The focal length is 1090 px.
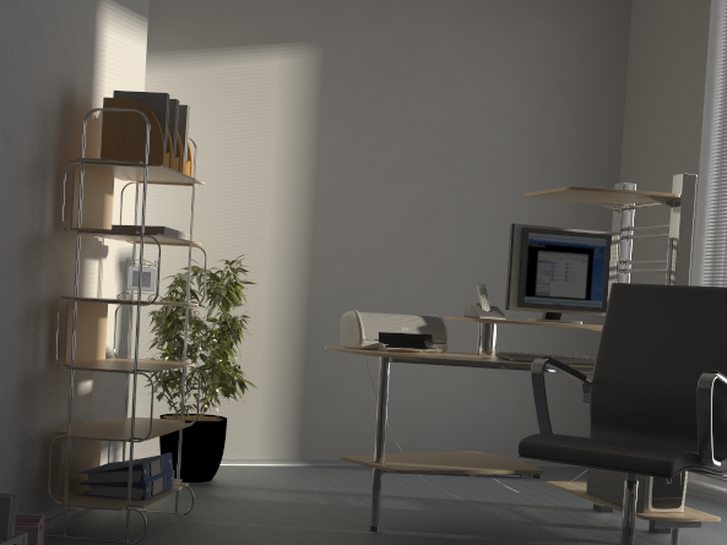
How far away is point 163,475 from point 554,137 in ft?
11.3

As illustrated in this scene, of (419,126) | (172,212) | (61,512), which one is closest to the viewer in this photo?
(61,512)

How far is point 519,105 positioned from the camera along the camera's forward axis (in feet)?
21.3

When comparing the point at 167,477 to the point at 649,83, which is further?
the point at 649,83

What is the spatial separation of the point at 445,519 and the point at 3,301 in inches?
82.3

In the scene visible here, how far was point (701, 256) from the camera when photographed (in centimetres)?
598

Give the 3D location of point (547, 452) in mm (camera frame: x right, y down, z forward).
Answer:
(550, 538, 3208)

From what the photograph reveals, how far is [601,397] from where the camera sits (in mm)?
3632

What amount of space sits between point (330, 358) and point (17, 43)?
2836mm

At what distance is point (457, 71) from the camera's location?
6.38 meters

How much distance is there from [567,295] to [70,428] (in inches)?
85.4

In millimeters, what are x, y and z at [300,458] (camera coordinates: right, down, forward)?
(-350, 1044, 6046)

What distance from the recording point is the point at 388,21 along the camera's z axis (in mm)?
6236

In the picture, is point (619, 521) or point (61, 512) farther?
point (619, 521)

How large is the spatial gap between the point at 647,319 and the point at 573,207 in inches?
120

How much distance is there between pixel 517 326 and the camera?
21.3ft

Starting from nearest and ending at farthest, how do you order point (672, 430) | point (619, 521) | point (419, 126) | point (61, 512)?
1. point (672, 430)
2. point (61, 512)
3. point (619, 521)
4. point (419, 126)

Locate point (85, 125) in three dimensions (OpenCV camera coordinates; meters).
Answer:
(-1.01, -0.53, 4.02)

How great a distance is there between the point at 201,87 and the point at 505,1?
1.89 m

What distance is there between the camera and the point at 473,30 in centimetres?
641

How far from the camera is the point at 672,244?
4.70 meters

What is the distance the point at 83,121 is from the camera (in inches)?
158

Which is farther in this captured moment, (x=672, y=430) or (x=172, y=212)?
(x=172, y=212)
